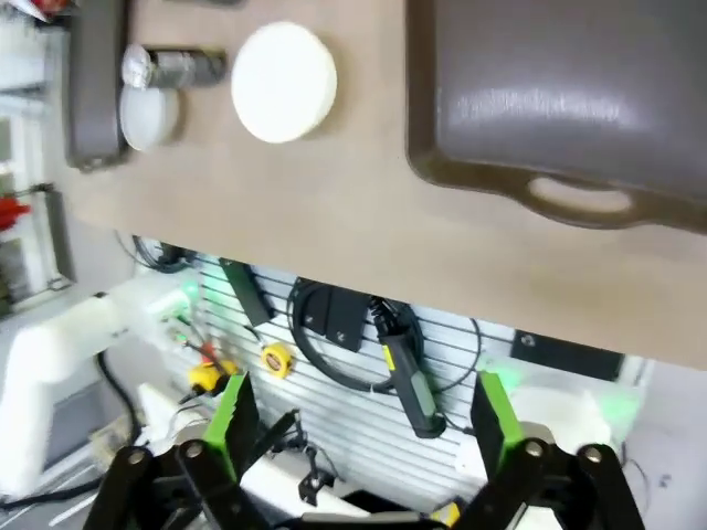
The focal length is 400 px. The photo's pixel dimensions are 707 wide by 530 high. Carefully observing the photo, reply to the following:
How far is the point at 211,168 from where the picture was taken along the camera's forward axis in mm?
479

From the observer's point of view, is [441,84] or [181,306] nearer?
[441,84]

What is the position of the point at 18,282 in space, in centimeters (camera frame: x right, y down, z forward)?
(-340.1, 8.4, 297.0)

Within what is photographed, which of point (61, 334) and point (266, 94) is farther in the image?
point (61, 334)

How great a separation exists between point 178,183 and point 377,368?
1.370 ft

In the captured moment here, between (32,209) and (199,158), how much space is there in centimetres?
392.6

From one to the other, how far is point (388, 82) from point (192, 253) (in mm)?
592

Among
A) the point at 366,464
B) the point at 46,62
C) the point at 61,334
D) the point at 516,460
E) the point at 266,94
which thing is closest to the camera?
the point at 516,460

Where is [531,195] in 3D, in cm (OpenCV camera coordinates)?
(13.1, -5.9, 28.1)

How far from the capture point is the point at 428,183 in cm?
34.5

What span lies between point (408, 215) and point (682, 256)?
0.25 metres

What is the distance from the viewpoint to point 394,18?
30.6cm

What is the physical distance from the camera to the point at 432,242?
36.2 cm

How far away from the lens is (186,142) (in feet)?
1.62

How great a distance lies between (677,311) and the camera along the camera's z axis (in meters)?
0.26

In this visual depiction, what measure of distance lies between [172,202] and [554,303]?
515mm

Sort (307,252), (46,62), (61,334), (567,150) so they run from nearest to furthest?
(567,150) → (307,252) → (61,334) → (46,62)

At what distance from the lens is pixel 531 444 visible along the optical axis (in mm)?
93

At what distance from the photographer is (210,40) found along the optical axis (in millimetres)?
419

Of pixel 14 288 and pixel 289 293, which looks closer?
pixel 289 293

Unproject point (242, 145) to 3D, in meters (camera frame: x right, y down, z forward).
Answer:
(-0.136, -0.151, 0.441)

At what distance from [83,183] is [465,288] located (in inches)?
32.12

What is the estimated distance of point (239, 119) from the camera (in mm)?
433
